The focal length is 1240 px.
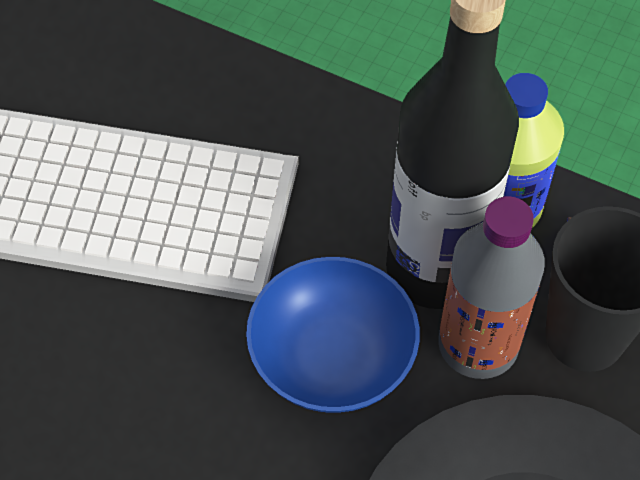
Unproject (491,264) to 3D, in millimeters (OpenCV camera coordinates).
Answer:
(109, 15, 785)

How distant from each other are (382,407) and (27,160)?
0.34 metres

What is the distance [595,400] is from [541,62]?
113.5 centimetres

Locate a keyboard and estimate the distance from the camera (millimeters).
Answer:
(141, 205), 957 millimeters

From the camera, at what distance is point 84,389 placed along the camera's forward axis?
0.89m

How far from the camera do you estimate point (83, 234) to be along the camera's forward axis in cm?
94.3

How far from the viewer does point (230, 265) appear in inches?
36.57

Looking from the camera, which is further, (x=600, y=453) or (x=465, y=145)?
(x=600, y=453)

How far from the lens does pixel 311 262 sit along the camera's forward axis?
0.91 metres

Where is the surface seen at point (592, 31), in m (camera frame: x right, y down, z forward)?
(0.434, -0.332, 1.978)

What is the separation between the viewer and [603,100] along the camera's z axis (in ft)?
6.25

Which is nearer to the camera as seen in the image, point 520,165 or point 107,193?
point 520,165

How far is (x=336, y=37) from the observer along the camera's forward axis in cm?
197.1

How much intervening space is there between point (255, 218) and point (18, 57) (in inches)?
10.64

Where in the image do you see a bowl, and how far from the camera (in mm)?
(333, 334), 913 mm

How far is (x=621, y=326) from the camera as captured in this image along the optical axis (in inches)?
32.30

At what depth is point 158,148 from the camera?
98.5cm

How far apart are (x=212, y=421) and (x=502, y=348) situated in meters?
0.21

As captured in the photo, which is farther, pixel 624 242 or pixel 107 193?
pixel 107 193
